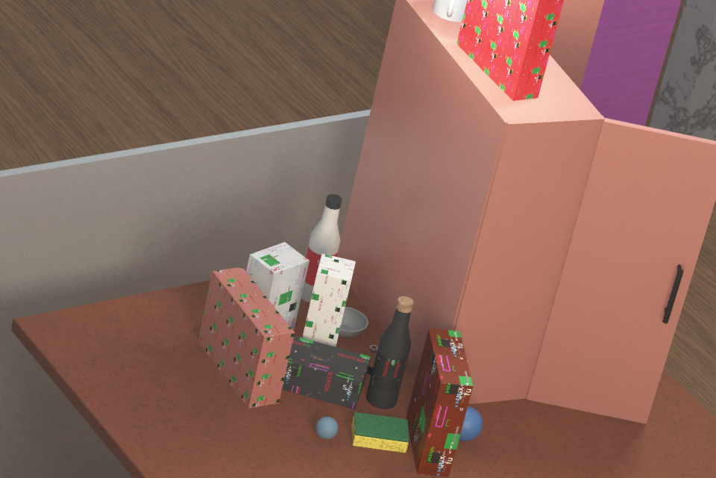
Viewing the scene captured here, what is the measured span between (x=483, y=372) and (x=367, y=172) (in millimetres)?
486

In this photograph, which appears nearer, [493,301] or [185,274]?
[493,301]

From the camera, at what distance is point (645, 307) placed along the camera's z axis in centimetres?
544.7

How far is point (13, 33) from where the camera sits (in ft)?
25.554

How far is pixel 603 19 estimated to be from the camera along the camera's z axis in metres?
6.857

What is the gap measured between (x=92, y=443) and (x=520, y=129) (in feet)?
4.567

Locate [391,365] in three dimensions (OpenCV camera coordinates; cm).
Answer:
(6.3, 23.8, 540.8)

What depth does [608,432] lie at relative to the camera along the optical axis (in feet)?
18.186

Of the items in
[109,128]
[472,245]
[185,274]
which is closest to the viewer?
[472,245]

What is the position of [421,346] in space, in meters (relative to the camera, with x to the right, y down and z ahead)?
(0.121, 0.206, 5.528)

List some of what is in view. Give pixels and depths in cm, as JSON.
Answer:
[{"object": "box", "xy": [438, 402], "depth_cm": 522.3}]

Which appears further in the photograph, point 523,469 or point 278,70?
point 278,70

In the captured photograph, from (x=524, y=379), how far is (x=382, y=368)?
0.309 meters

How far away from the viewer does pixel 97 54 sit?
7784 millimetres

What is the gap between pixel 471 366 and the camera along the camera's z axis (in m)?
5.476

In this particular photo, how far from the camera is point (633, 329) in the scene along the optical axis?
215.58 inches

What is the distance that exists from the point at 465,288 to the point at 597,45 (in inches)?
66.28

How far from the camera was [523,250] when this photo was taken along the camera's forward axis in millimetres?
5357
